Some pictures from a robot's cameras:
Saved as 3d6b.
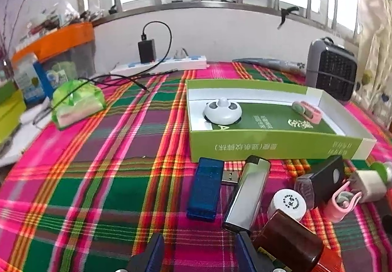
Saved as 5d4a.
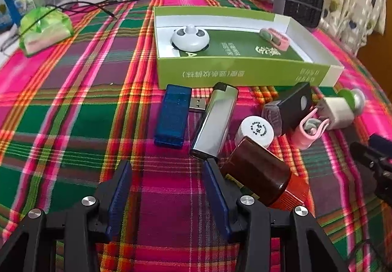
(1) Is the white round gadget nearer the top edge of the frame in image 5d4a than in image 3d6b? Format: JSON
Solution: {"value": "yes"}
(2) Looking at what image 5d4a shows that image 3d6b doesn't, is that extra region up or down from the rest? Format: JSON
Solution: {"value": "down"}
